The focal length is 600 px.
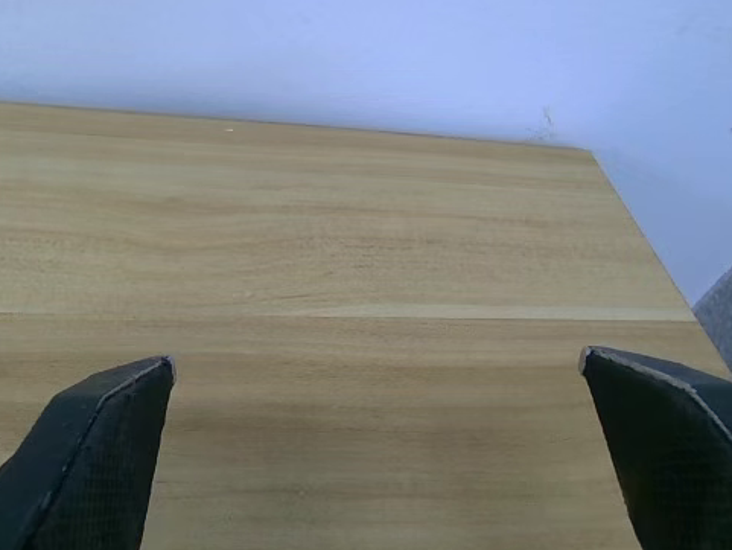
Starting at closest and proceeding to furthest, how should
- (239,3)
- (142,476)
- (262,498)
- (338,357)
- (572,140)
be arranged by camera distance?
1. (142,476)
2. (262,498)
3. (338,357)
4. (239,3)
5. (572,140)

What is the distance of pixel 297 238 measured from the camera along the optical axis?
199 millimetres

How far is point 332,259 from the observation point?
19.4 centimetres

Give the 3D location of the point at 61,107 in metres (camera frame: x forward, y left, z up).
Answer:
(0.239, 0.124, 0.068)

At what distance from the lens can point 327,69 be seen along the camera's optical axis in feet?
0.870

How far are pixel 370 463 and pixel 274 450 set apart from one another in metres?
0.023

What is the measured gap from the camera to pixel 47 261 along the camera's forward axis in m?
0.170

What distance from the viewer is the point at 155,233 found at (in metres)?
0.188

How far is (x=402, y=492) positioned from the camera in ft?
0.441

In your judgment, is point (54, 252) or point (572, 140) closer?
point (54, 252)

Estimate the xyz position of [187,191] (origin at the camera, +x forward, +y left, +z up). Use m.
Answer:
(0.209, 0.063, 0.029)

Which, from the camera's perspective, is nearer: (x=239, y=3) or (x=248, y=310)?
(x=248, y=310)

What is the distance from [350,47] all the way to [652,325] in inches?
6.43

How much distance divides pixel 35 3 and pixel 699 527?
0.267m

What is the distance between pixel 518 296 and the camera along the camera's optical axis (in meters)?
0.199

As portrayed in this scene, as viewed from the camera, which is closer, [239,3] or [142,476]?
[142,476]

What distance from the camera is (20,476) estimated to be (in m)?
0.061

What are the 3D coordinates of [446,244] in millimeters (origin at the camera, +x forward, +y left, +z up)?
(213, -28, 10)

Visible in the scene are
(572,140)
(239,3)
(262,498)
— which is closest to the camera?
(262,498)

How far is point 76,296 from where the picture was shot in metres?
0.163

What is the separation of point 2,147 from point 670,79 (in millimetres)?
307

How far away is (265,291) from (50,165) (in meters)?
0.098

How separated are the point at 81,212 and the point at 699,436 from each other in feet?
0.597
